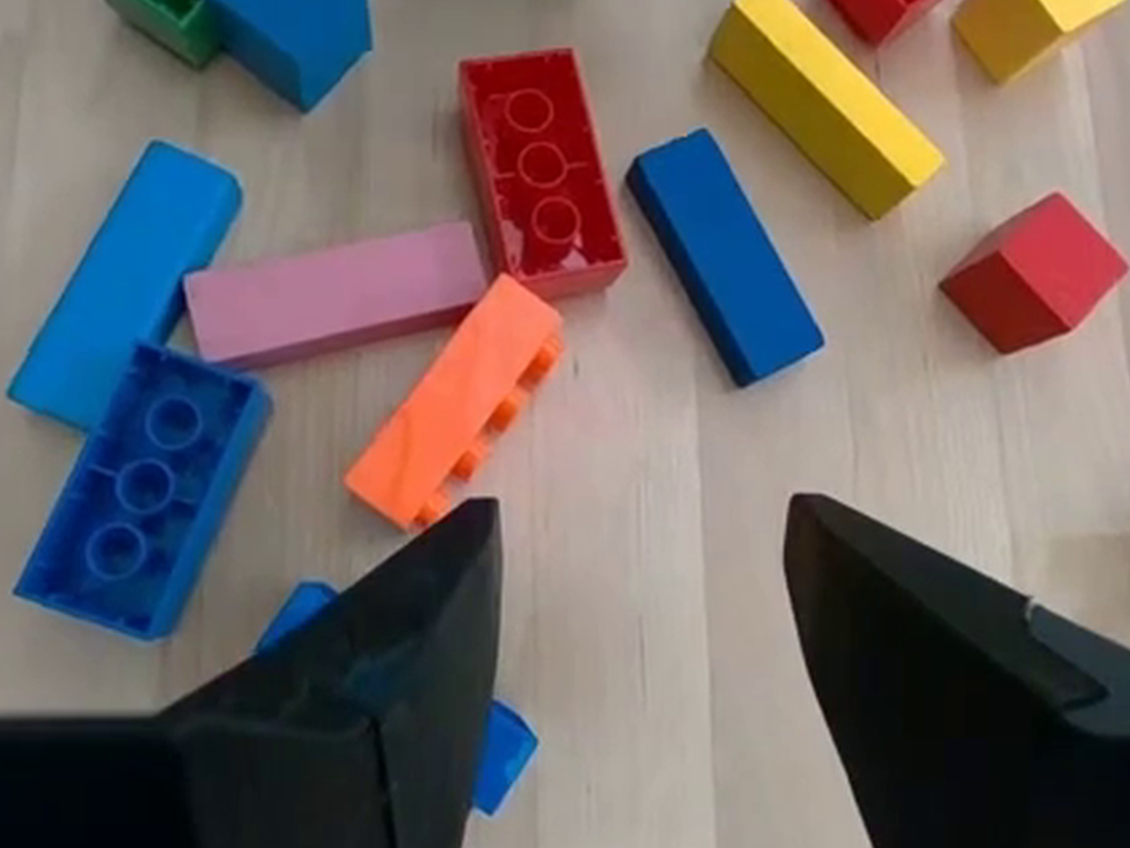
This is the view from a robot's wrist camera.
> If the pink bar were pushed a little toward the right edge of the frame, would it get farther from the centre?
no
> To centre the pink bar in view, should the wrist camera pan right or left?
left
